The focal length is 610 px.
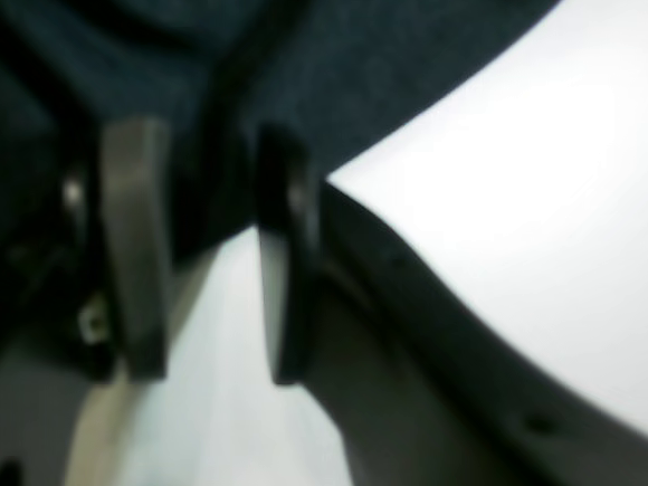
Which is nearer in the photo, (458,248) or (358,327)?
(358,327)

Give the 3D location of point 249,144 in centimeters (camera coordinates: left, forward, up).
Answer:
(1.4, 11.2, 1.8)

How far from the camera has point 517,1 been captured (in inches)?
5.25

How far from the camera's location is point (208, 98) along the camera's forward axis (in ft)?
0.370

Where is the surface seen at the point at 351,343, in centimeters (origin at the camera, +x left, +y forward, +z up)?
(-0.3, 7.9, -1.2)

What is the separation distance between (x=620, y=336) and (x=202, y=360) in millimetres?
98

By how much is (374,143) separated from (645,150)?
71 mm

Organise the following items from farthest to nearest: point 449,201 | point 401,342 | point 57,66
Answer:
1. point 449,201
2. point 57,66
3. point 401,342

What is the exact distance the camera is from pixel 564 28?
5.69 inches

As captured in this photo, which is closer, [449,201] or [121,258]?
[121,258]

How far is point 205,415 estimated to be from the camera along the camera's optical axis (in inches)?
4.68

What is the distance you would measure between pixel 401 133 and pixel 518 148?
31 mm

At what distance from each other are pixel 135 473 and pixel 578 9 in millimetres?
136

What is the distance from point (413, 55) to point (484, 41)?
0.63 inches

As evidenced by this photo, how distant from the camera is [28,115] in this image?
10.2 cm

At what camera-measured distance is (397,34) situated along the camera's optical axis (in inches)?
4.90

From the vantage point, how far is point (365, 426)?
0.259 feet

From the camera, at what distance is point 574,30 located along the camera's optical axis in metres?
0.146

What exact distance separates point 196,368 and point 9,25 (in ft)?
0.237

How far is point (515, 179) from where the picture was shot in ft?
0.470

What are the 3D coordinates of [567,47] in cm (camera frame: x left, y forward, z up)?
(-5.2, 14.6, 4.4)

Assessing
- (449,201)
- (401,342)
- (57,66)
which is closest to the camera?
(401,342)

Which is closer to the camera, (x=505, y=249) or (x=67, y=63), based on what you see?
(x=67, y=63)
